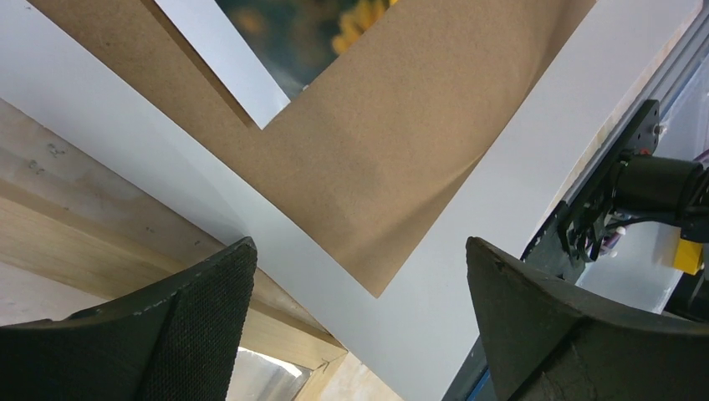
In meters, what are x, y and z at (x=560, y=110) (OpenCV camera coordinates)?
(0.158, -0.071, 0.284)

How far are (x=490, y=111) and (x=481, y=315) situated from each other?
146mm

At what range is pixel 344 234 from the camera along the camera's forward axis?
183 mm

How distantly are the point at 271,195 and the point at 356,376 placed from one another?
0.440 ft

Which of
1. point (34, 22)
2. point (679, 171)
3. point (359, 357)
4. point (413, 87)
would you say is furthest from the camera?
point (679, 171)

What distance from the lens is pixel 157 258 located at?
13.1 cm

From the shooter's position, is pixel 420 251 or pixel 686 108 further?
pixel 686 108

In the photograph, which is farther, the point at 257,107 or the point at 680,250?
the point at 680,250

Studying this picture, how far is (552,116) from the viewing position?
0.910 feet

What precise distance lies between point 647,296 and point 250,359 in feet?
2.39

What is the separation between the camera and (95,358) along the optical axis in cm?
5.8

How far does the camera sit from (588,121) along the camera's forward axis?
316 mm

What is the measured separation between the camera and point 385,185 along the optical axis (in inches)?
7.53

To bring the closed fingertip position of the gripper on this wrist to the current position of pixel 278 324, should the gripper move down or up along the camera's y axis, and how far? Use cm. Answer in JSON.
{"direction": "down", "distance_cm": 3.5}

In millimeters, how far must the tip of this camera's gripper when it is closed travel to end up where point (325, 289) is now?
49

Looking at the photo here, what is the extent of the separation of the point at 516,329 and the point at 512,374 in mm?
14

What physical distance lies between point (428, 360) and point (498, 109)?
18.2 centimetres

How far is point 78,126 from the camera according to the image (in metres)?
0.11

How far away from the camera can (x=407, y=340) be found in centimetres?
23.9

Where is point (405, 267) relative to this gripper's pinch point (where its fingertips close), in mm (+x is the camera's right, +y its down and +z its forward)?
(27, 21, 70)

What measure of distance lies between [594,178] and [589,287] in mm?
152

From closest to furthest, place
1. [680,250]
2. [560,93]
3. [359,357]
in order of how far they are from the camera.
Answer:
[359,357] < [560,93] < [680,250]

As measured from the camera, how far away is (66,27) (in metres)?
0.10

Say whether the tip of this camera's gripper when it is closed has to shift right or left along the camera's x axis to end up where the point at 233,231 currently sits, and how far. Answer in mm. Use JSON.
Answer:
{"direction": "left", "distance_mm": 52}

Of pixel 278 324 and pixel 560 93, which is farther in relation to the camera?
pixel 560 93

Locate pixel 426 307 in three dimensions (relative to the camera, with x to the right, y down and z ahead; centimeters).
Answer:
(4.5, 7.3, 24.4)

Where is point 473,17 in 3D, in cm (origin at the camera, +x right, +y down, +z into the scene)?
(6.2, -10.1, 19.8)
